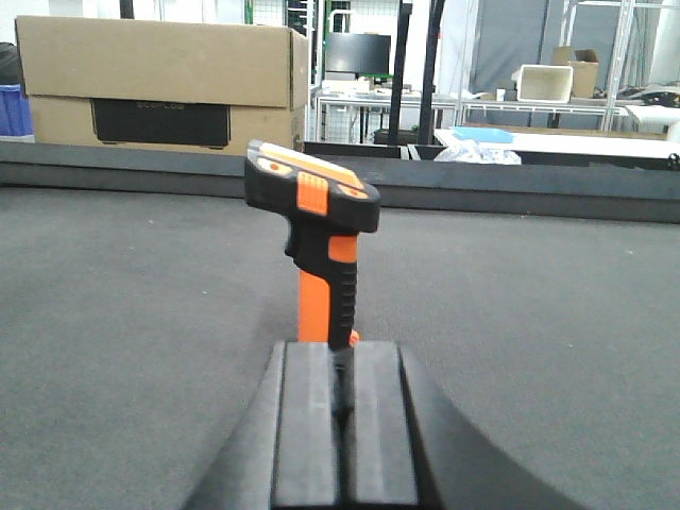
Estimate depth: point (466, 330). I need it in cm. Just the number. 51.2
At what distance from the camera does point (259, 391) appear, in cm? Just the number. 10.0
Which is further off, point (466, 189) or point (258, 349)? point (466, 189)
Tell me whether point (184, 439) is closer to the camera than point (648, 327). Return a boolean. True
